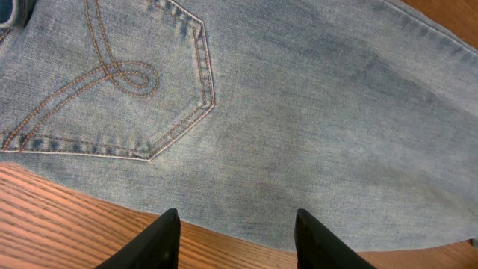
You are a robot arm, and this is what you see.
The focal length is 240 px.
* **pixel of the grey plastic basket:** Can't see any grey plastic basket.
